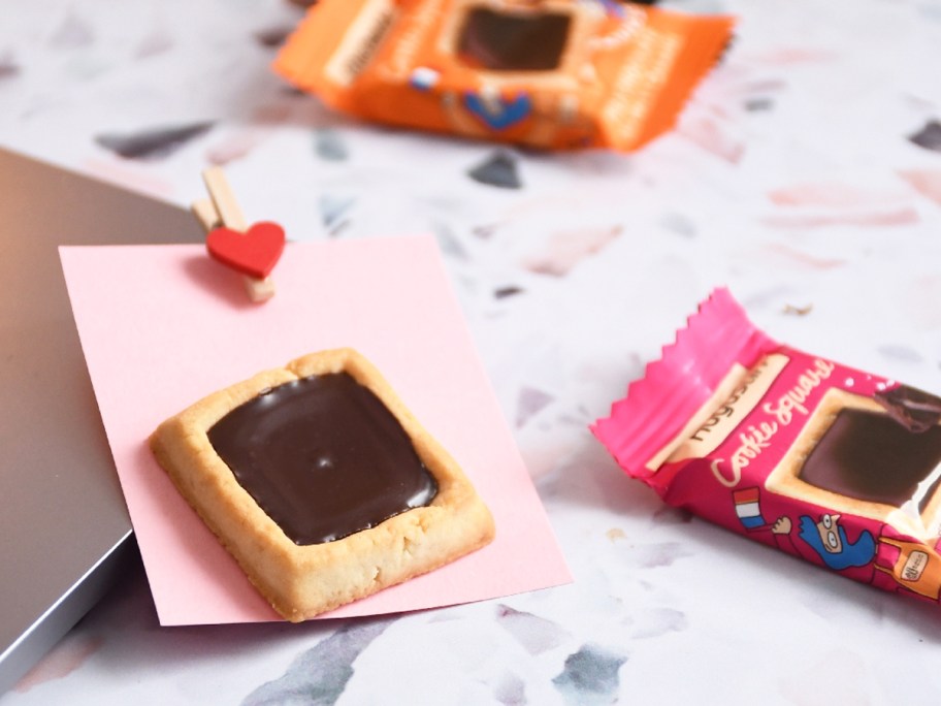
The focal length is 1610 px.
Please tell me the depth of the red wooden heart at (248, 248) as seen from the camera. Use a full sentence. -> The red wooden heart at (248, 248) appears at a camera distance of 34.1 centimeters.
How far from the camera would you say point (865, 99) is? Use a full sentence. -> The camera sees point (865, 99) at a depth of 42.9 centimeters.
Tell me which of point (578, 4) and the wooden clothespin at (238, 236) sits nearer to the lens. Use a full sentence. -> Of the two, point (578, 4) and the wooden clothespin at (238, 236), the one nearest the camera is the wooden clothespin at (238, 236).
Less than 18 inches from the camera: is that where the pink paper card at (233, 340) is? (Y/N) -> Y
